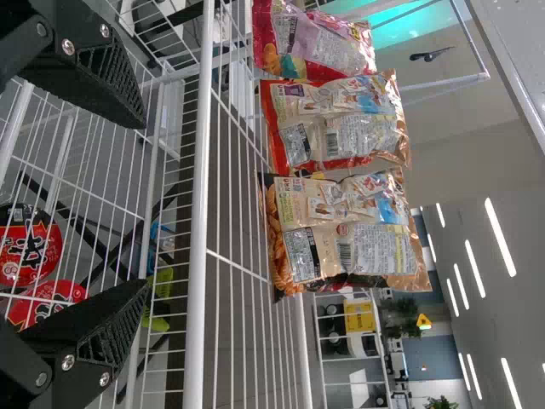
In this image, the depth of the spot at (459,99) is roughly 1.56m.
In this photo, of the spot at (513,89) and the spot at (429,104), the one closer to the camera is the spot at (513,89).
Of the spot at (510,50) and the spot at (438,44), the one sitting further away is the spot at (438,44).
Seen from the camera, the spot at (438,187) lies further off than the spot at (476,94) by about 0.38m.
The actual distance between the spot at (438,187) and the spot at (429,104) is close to 0.54m.
